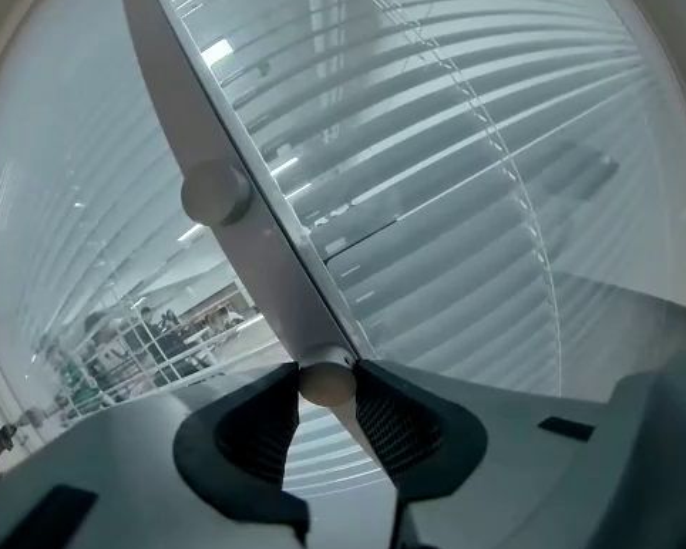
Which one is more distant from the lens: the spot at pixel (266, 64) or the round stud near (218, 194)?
the spot at pixel (266, 64)

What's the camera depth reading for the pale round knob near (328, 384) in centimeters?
9.4cm

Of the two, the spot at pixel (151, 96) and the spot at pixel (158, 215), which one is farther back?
the spot at pixel (158, 215)

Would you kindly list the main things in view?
Gripper jaws, window blinds, a grey bar, round knobs, reflections

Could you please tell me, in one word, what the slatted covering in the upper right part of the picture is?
Blinds

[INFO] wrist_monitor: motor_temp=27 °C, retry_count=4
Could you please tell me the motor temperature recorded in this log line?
27 °C

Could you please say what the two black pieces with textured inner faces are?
The gripper's fingers

